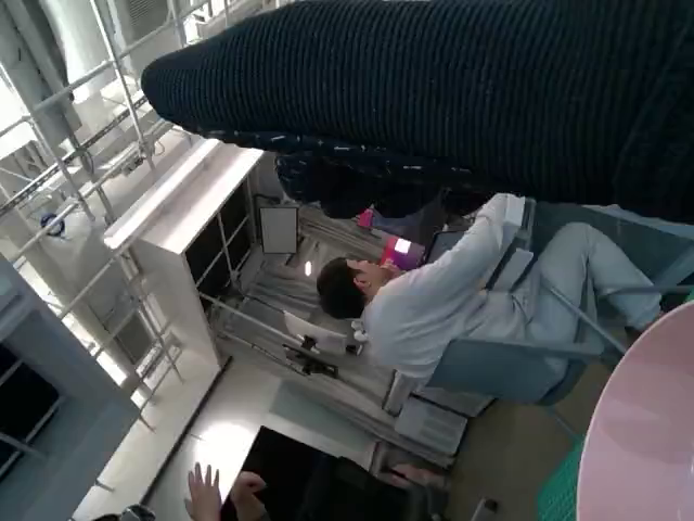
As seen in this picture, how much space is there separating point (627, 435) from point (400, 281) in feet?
3.359

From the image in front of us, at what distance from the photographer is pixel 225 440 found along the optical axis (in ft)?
13.703

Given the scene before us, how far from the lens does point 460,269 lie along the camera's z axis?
1271 mm

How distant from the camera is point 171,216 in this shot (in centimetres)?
328.6

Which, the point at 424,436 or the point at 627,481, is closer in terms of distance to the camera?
the point at 627,481

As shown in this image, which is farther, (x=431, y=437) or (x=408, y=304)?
(x=431, y=437)

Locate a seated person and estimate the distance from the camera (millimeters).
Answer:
(434, 305), 1306 millimeters

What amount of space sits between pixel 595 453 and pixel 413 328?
0.996 m

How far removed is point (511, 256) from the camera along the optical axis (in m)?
1.409

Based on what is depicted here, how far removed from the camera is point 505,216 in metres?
1.312

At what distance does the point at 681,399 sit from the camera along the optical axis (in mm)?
319

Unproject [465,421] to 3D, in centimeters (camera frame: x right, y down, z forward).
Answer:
(106.2, 144.0, 384.9)

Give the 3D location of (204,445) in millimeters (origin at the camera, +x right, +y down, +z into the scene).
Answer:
(-1348, 1779, 4143)

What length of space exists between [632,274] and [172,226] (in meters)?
2.893

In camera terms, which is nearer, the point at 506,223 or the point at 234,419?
the point at 506,223

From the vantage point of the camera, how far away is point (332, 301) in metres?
1.505

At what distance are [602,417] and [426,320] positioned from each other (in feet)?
3.215

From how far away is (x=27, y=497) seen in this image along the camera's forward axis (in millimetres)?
2702
